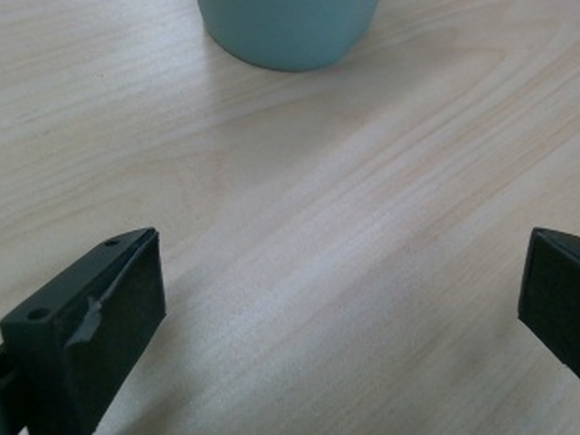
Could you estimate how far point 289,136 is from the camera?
0.458 feet

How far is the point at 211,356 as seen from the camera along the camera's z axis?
0.344ft

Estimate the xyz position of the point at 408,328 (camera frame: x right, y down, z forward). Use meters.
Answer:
(0.034, 0.032, 0.111)

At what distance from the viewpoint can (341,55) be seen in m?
0.158

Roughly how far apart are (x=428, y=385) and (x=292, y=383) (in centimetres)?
3.7

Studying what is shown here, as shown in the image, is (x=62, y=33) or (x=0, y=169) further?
(x=62, y=33)

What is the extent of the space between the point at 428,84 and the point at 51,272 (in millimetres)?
149

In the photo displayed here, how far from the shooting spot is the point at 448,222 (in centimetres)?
12.8

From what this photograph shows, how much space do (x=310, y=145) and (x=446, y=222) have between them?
0.053m

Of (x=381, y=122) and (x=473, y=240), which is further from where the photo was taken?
(x=381, y=122)

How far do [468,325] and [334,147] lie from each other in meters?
0.072

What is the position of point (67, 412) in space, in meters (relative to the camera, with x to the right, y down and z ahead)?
(-0.033, 0.029, 0.059)

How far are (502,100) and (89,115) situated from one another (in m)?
0.157

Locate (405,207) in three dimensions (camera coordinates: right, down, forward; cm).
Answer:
(3.8, -0.3, 13.0)

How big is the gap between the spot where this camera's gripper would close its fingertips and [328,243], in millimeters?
9

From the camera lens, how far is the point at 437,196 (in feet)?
0.435

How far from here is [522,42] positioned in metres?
0.174

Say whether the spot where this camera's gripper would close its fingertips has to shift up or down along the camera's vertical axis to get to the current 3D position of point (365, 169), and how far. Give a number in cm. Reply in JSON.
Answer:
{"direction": "up", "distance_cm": 2.4}

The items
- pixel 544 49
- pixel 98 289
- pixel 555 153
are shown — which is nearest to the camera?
pixel 98 289

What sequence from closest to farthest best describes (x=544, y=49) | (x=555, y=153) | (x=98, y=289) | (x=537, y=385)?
(x=98, y=289), (x=537, y=385), (x=555, y=153), (x=544, y=49)

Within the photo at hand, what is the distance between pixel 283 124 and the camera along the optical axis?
0.466 feet

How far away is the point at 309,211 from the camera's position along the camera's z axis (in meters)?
0.126

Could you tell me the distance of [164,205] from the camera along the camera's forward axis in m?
0.124

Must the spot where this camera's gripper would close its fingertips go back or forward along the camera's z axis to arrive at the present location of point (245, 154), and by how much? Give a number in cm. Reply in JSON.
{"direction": "forward", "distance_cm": 2.2}

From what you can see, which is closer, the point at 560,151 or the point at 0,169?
the point at 0,169

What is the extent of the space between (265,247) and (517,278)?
79 mm

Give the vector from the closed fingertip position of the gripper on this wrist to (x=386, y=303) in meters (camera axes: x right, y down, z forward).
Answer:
(0.016, 0.018, 0.001)
